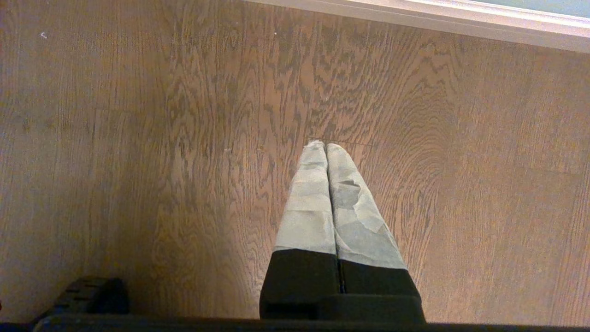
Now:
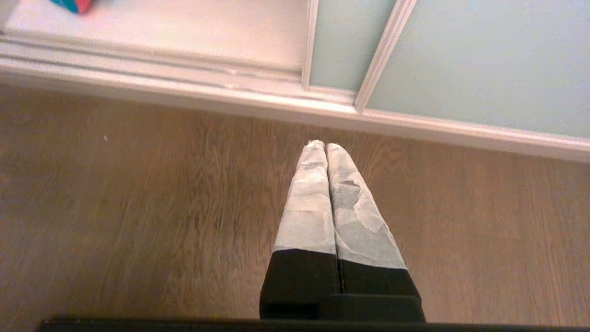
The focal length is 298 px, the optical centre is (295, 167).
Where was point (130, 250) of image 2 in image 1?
[110, 181]
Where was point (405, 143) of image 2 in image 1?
[457, 43]
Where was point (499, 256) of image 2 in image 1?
[544, 192]
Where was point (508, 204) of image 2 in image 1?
[577, 129]
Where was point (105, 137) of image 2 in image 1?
[43, 34]
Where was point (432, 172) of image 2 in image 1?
[486, 85]
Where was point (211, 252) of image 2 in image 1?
[204, 185]
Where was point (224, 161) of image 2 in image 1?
[208, 69]
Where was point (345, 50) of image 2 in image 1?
out of view
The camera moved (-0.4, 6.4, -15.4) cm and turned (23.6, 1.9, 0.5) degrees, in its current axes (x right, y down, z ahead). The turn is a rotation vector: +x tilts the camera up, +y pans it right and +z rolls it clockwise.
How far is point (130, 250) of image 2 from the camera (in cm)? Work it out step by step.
Same point in image 1: (110, 181)
Lens distortion: small
Corrected for the turn = (110, 181) rotated by (-23.6, -1.9, -0.5) degrees = (74, 318)
Shift in y = 318 − 250 = 68 px
Pixels from centre = 318 − 167 = 151 px
Depth = (focal length × move down − pixels from centre × move ahead) / shift = (298 × 6.4 − 151 × (-15.4)) / 68 = (1907.2 − (-2325.4)) / 68 = 4232.6 / 68 = 62.2 cm
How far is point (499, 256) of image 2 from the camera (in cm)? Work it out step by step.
Same point in image 1: (544, 192)
Lens distortion: small
Corrected for the turn = (544, 192) rotated by (-23.6, -1.9, -0.5) degrees = (559, 323)
Shift in y = 323 − 256 = 67 px
Pixels from centre = 323 − 167 = 156 px
Depth = (focal length × move down − pixels from centre × move ahead) / shift = (298 × 6.4 − 156 × (-15.4)) / 67 = (1907.2 − (-2402.4)) / 67 = 4309.6 / 67 = 64.3 cm
